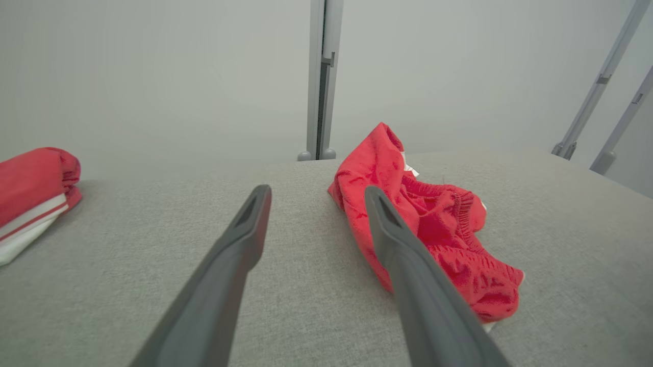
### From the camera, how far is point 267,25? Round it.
0.53 metres

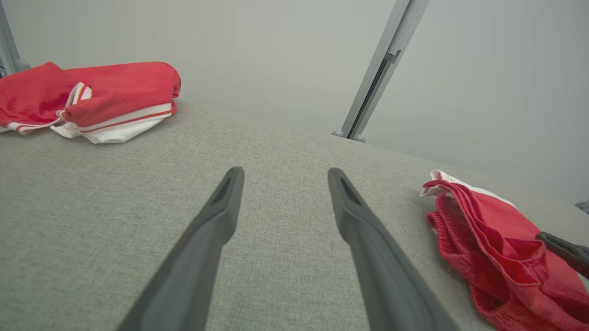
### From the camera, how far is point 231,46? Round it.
0.58 metres

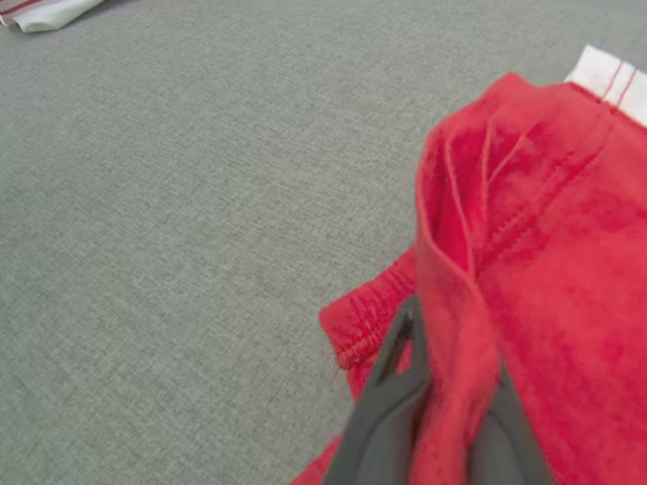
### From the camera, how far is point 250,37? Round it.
0.32 metres

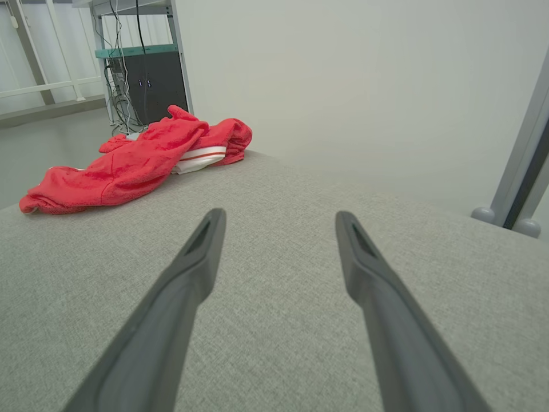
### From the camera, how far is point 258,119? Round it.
0.87 metres

